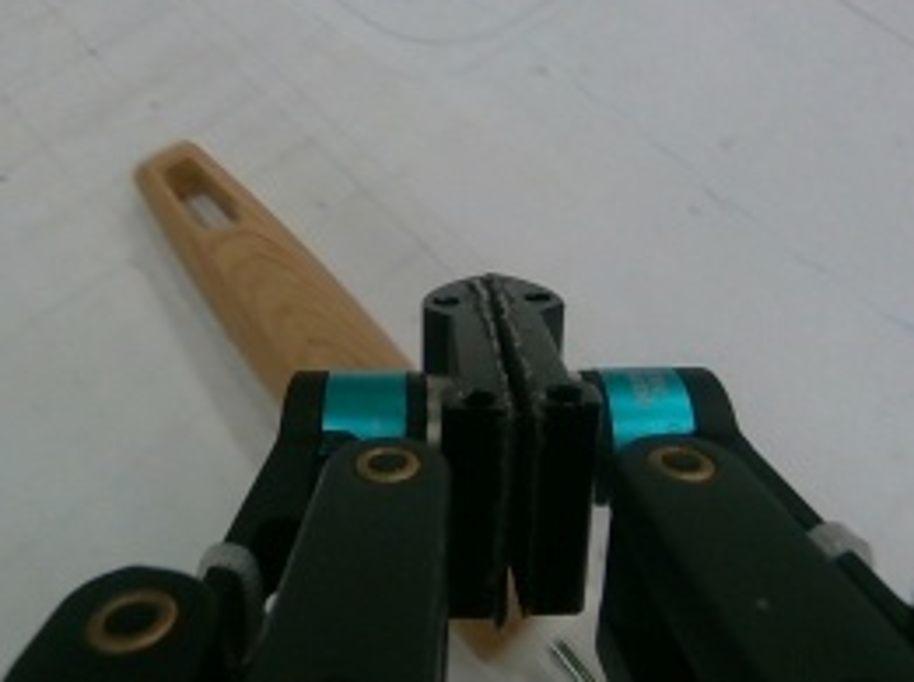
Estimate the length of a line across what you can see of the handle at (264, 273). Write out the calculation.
True span ≈ 2.3 cm
Opposite edges: (215, 316), (300, 243)
Span in the image = √((300 − 215)² + (316 − 243)²) = 112 px
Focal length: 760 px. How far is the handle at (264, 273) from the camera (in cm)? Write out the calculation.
Distance = focal length × true span / span in the image = 760 × 2.3 / 112 = 15.6 cm
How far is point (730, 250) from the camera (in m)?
0.163
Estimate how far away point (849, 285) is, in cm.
15.9
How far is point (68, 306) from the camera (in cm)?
15.7
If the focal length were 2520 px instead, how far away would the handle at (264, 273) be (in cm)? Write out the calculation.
Distance = focal length × true span / span in the image = 2520 × 2.3 / 112 = 51.8 cm
